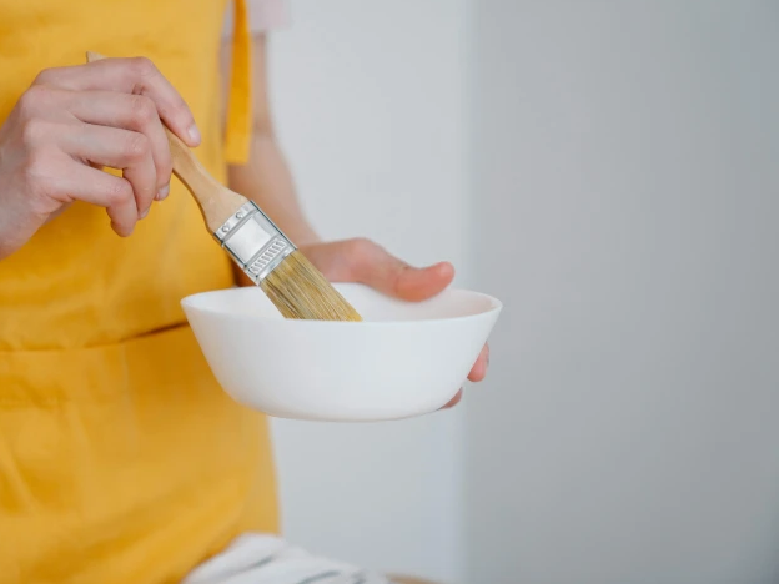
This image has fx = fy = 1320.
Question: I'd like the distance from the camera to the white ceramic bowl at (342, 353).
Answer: That's 25.5 in.

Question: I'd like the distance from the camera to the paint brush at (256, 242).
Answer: That's 28.3 in.

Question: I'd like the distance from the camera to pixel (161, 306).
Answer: That's 32.4 in.

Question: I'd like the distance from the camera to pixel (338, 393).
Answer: That's 25.9 in.

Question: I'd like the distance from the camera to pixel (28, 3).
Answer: That's 30.0 in.

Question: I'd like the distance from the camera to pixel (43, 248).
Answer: That's 30.8 in.

